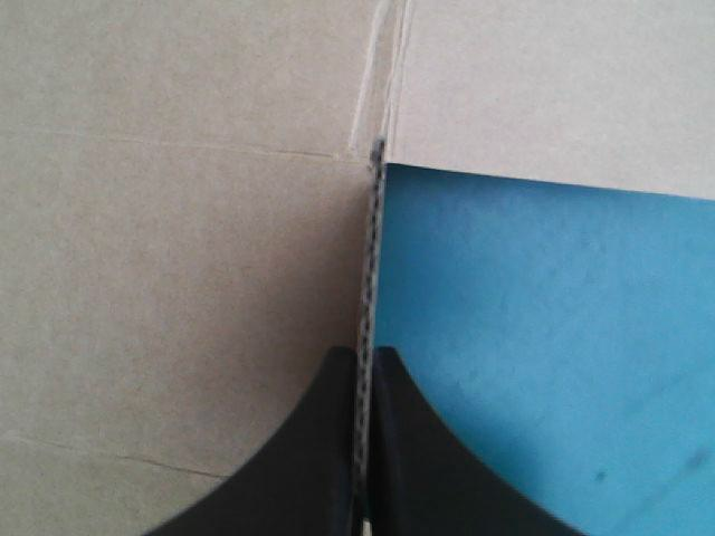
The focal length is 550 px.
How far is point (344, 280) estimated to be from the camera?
0.22 meters

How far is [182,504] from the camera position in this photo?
23.4cm

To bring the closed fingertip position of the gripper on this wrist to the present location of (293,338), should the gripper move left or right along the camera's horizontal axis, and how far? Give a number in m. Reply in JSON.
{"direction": "left", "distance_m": 0.027}

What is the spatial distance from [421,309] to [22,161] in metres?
0.17

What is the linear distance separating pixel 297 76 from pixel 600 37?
0.377ft

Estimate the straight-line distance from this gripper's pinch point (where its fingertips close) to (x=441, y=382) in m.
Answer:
0.11

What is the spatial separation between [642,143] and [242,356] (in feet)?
0.58

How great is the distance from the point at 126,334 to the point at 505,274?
15.6 cm

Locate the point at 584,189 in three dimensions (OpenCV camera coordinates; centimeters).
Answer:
(8.8, -2.0, 21.5)

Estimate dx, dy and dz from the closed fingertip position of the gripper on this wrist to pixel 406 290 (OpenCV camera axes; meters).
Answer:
(0.019, -0.012, 0.099)

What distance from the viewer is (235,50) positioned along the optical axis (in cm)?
21.6

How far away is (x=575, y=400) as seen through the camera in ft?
0.73

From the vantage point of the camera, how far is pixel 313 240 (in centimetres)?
22.1

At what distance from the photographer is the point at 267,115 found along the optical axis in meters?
0.22

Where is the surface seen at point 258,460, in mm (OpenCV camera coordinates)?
(-13, 30, 77)

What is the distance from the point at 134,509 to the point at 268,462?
196 mm

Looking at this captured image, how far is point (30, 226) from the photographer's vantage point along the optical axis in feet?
0.74

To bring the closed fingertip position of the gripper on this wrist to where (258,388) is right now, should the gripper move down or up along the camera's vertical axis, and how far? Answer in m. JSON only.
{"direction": "down", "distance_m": 0.028}

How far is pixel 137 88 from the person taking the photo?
21.9cm

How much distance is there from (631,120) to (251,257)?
156 millimetres

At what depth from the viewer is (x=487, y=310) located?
8.71 inches

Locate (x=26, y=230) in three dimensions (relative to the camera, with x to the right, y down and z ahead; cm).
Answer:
(-13.4, -0.5, 22.6)
